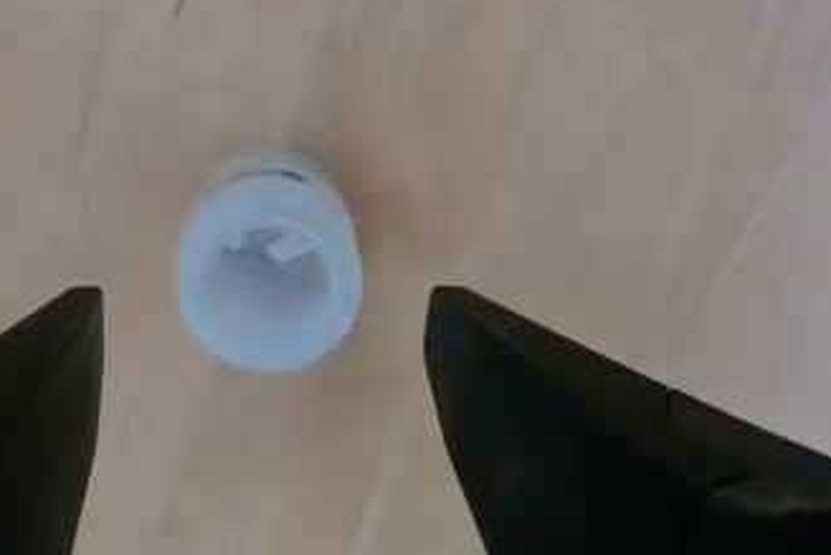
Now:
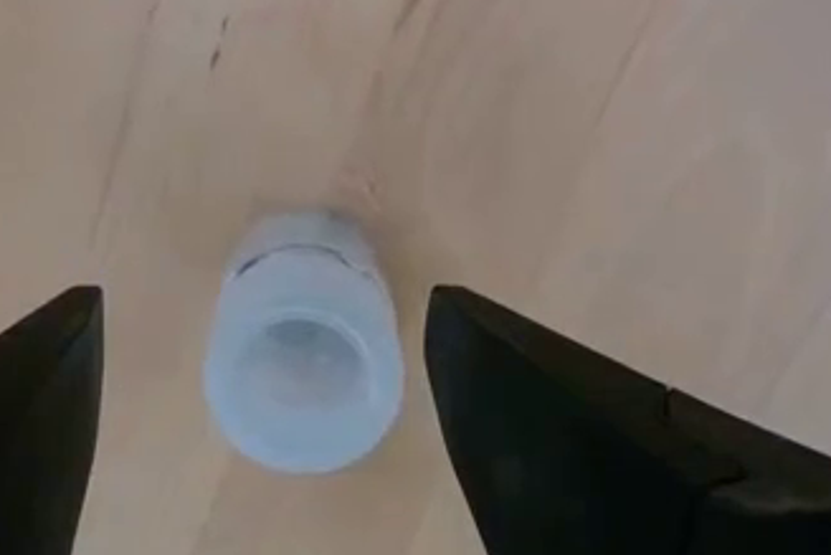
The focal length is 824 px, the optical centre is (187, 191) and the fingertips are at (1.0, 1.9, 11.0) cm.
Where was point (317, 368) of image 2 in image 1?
[282, 273]
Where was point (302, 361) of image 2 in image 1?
[267, 267]
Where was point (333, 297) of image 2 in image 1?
[294, 208]
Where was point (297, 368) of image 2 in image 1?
[264, 275]
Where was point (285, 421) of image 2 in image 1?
[257, 325]
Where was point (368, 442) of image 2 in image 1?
[334, 338]
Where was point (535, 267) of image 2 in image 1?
[483, 193]
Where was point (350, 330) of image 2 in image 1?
[312, 238]
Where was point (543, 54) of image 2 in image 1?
out of view
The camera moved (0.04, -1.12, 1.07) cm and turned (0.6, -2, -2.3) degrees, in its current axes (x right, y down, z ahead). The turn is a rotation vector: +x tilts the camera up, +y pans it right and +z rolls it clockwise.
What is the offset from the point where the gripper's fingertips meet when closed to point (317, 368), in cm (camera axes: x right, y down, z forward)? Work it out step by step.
Match in image 1: (282, 273)
Lens distortion: small
Without the rotation = (282, 273) rotated by (-0.6, 2, 2.3) degrees = (308, 286)
Shift in y = 286 - 368 = -82 px
Pixels from centre = 286 - 191 = 95 px
Depth = (focal length * move down - pixels from centre * move ahead) / shift = (824 * (-1.12) - 95 * 1.07) / (-82) = (-922.88 - 101.65) / (-82) = -1024.53 / (-82) = 12.5 cm
Right of the camera = (x - centre x) * depth / focal length = (317 - 187) * 12.5 / 824 = 2.0 cm
Down from the camera = (y - centre y) * depth / focal length = (368 - 191) * 12.5 / 824 = 2.7 cm
Offset = (right, down, depth) - fingertips = (2.0, 2.7, 12.5) - (1.0, 1.9, 11.0) = (1.0, 0.8, 1.5) cm
Between the fingers? maybe
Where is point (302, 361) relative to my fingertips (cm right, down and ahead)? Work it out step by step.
Match in image 1: (267, 267)
Lens distortion: small
Without the rotation = (267, 267) rotated by (-0.6, 2, 2.3) degrees = (293, 280)
Shift in y = 280 - 361 = -81 px
Pixels from centre = 280 - 191 = 89 px
Depth = (focal length * move down - pixels from centre * move ahead) / shift = (824 * (-1.12) - 89 * 1.07) / (-81) = (-922.88 - 95.23) / (-81) = -1018.11 / (-81) = 12.6 cm
Right of the camera = (x - centre x) * depth / focal length = (302 - 187) * 12.6 / 824 = 1.8 cm
Down from the camera = (y - centre y) * depth / focal length = (361 - 191) * 12.6 / 824 = 2.6 cm
Offset = (right, down, depth) - fingertips = (1.8, 2.6, 12.6) - (1.0, 1.9, 11.0) = (0.8, 0.7, 1.6) cm
Between the fingers? maybe
